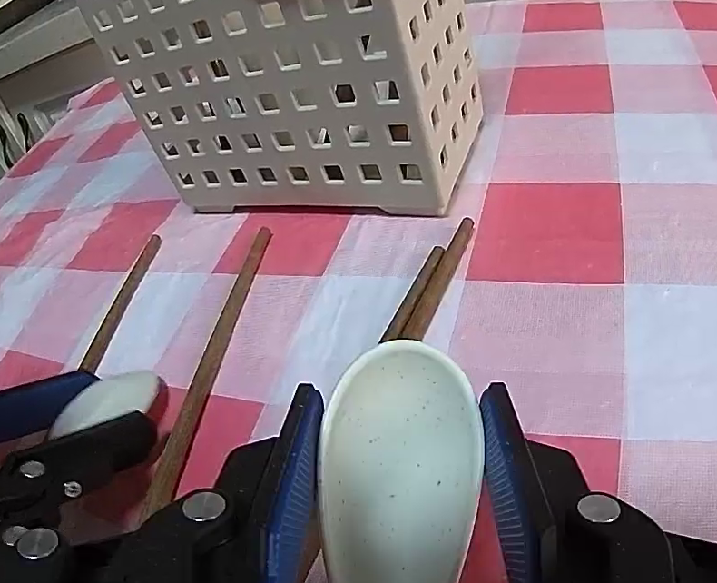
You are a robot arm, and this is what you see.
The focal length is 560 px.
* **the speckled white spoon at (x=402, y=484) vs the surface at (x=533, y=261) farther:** surface at (x=533, y=261)
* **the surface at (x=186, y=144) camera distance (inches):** 9.6
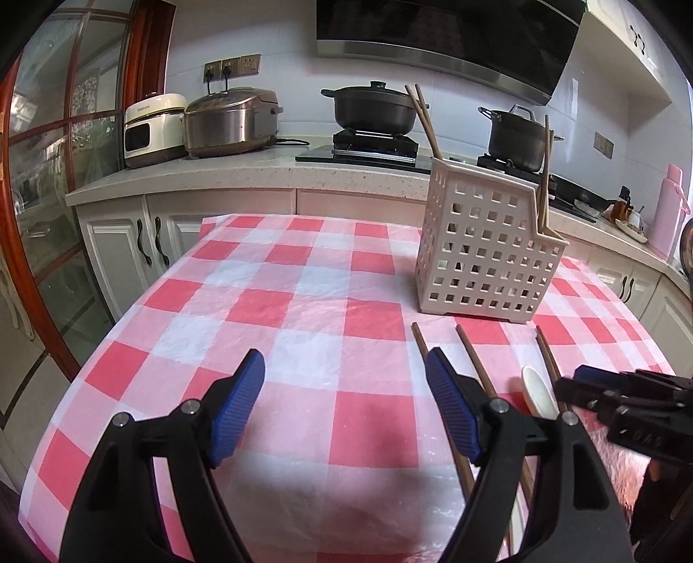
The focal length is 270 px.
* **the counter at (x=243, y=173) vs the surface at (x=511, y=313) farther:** counter at (x=243, y=173)
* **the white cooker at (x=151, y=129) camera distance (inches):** 22.0
